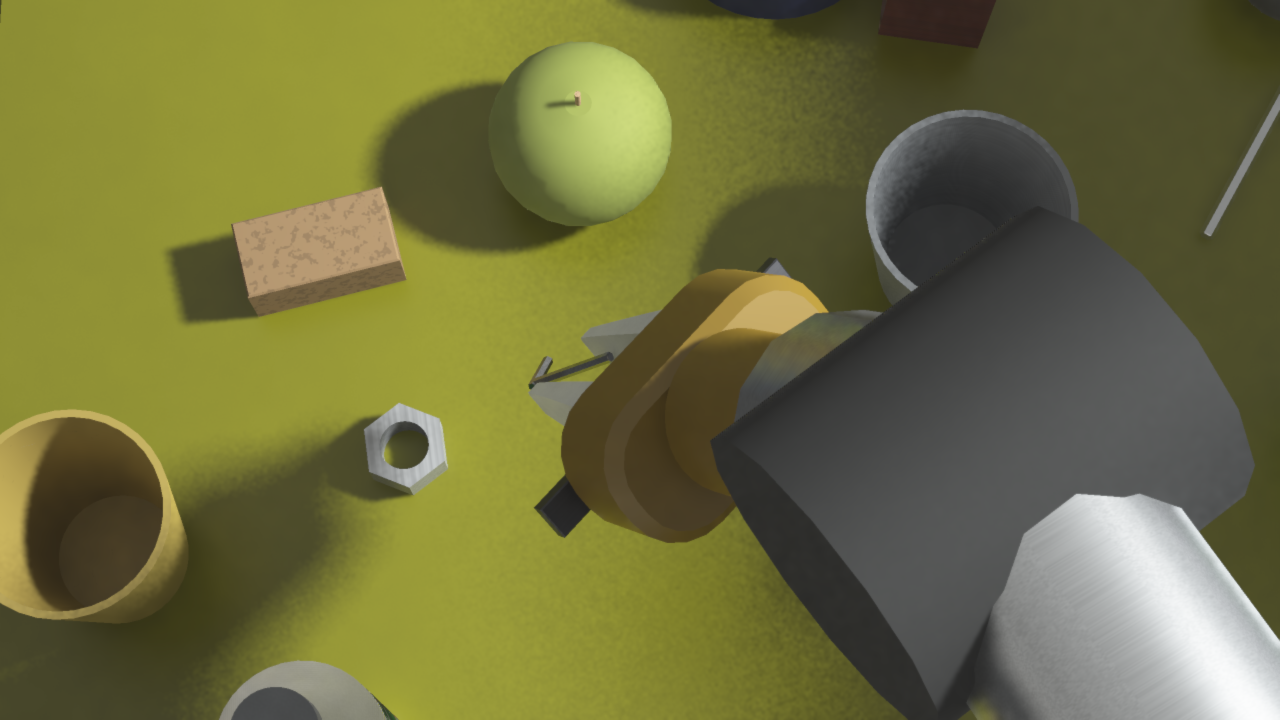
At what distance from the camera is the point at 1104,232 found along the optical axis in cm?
97.5

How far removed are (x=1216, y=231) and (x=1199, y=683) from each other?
0.458m

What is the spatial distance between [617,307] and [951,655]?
0.416 m

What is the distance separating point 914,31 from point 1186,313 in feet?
0.570

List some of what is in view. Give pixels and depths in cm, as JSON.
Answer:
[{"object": "nut", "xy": [393, 426], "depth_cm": 93.8}]

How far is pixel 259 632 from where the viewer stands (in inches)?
36.55

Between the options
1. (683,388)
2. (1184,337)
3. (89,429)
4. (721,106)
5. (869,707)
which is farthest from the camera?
(721,106)

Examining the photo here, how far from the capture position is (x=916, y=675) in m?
0.574

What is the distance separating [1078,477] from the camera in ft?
1.877

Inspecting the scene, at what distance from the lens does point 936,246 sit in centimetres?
96.9

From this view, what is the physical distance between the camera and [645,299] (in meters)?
0.966

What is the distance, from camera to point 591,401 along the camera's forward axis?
2.437 feet

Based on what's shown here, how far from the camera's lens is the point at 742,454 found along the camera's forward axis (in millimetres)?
590

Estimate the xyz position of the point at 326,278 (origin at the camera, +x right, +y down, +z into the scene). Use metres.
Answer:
(-0.133, -0.035, 0.937)

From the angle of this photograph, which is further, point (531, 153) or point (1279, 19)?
point (1279, 19)

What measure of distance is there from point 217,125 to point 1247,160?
45.8 cm

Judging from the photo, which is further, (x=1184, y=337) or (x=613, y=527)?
(x=613, y=527)

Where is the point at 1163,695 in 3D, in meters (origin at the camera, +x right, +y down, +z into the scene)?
(0.130, 0.084, 0.549)
